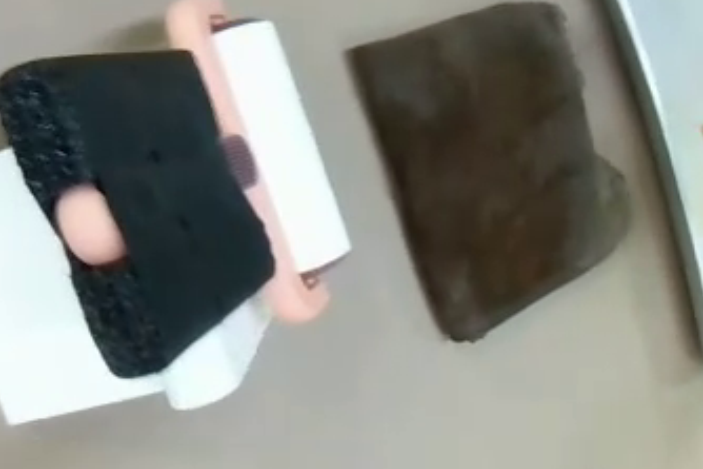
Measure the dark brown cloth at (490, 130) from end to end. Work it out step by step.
Physical size ≈ 16.4 cm
Opposite edges: (455, 19), (542, 295)
Apparent size = √((542 − 455)² + (295 − 19)²) = 289 px
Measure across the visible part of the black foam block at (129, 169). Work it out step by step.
Physical size ≈ 7.8 cm
Opposite edges: (82, 55), (198, 335)
Apparent size = √((198 − 82)² + (335 − 55)²) = 303 px
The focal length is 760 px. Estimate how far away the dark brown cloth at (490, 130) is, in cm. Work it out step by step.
Depth = focal length × physical size / apparent size = 760 × 16.4 / 289 = 43.1 cm
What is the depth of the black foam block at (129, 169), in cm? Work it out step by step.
Depth = focal length × physical size / apparent size = 760 × 7.8 / 303 = 19.6 cm
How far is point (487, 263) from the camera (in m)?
0.40
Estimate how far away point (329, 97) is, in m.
0.37
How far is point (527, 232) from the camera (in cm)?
41.9
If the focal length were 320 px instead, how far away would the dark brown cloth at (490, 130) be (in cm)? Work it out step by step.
Depth = focal length × physical size / apparent size = 320 × 16.4 / 289 = 18.2 cm
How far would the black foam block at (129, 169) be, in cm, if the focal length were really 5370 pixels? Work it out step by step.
Depth = focal length × physical size / apparent size = 5370 × 7.8 / 303 = 138.2 cm
